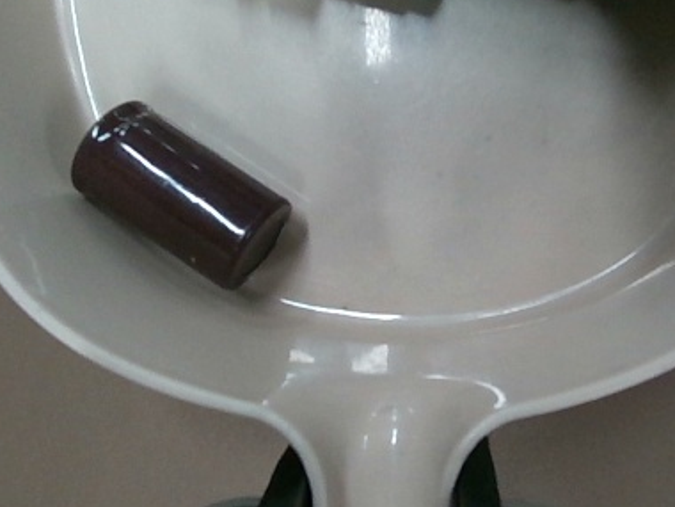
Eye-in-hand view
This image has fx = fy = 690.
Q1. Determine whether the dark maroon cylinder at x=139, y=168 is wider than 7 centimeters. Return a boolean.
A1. False

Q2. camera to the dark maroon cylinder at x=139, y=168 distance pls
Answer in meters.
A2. 0.184

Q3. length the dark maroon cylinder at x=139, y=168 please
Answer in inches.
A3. 2.2

